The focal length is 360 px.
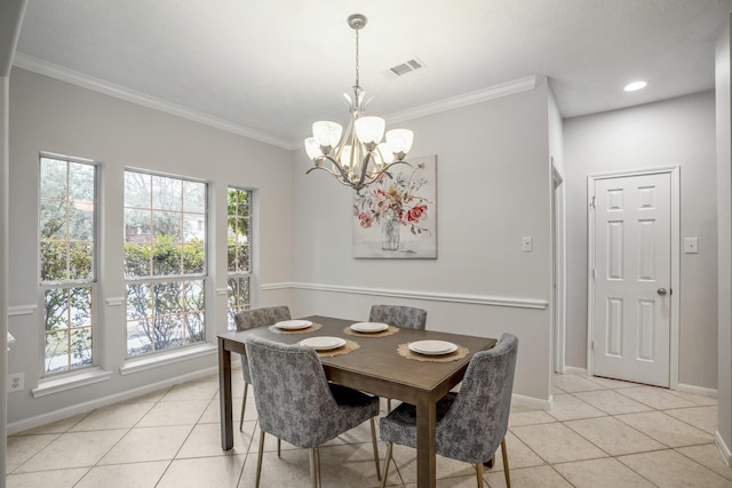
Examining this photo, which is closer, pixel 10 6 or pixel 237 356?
pixel 10 6

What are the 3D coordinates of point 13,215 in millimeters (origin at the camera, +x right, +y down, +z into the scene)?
(-2447, -198, 2475)

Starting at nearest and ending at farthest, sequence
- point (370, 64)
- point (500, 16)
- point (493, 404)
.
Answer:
point (493, 404)
point (500, 16)
point (370, 64)

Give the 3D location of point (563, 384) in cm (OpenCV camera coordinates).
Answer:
(185, 132, 334)

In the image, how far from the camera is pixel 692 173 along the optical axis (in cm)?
313

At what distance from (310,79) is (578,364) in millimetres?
3724

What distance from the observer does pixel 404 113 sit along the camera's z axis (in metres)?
3.53

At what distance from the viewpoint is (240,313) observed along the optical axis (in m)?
2.58

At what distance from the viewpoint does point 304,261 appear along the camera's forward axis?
14.5 ft

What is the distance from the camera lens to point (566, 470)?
6.75ft

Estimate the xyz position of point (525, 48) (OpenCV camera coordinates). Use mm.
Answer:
(1085, -1329, 2426)

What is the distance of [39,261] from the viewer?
8.75 feet

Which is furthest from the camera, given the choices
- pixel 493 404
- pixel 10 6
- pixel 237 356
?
pixel 237 356

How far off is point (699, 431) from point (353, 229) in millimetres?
3191

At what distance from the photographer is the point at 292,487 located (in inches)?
75.9

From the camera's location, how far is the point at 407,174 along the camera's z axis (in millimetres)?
3492

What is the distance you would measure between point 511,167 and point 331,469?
2563 mm

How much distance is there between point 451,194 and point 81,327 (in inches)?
131

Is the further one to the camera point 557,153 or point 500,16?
point 557,153

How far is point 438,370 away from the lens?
1.64 meters

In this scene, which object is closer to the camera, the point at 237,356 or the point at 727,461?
the point at 727,461

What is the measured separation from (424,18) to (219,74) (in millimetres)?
1619

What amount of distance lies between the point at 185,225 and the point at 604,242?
4179 mm
